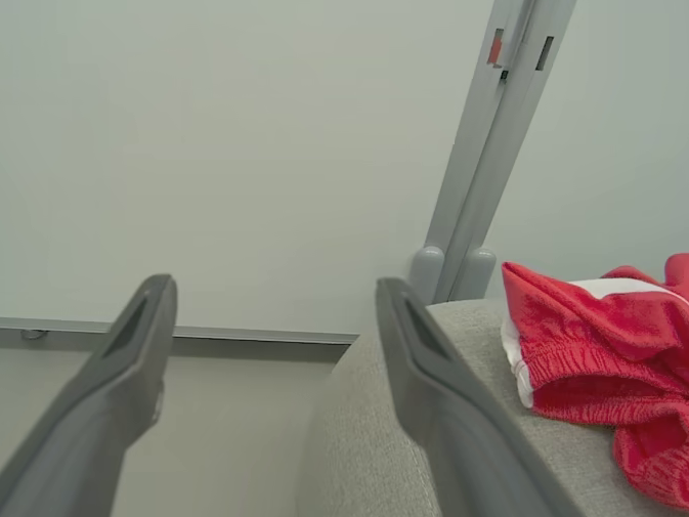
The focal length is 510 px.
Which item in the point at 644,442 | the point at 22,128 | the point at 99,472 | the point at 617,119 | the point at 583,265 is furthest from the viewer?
the point at 583,265

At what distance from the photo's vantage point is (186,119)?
1.755ft

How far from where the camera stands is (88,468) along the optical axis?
6.4cm

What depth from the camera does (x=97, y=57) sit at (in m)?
0.483

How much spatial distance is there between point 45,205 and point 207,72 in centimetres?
26.1

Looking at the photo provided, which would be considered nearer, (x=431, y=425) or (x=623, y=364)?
(x=431, y=425)

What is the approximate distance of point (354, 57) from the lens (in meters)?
0.533

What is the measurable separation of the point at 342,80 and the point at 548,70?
22.2cm

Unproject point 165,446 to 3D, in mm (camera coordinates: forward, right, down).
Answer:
(616, -227, 243)

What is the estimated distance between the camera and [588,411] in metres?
0.296

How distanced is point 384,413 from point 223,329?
425 millimetres

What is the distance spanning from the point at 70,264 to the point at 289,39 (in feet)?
1.297

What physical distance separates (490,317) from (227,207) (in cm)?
34.4

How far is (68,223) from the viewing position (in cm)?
57.8

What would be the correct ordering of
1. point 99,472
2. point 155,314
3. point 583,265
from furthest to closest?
point 583,265 → point 155,314 → point 99,472

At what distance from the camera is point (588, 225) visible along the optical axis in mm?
696

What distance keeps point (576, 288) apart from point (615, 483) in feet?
0.328

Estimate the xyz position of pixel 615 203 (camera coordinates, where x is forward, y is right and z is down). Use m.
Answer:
(0.682, 0.333, -0.069)

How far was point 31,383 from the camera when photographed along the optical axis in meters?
0.651

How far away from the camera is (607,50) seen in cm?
57.3

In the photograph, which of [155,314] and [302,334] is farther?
[302,334]

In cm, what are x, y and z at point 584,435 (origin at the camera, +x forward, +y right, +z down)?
(29.3, 12.7, 9.5)

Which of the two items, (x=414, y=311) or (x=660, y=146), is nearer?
(x=414, y=311)
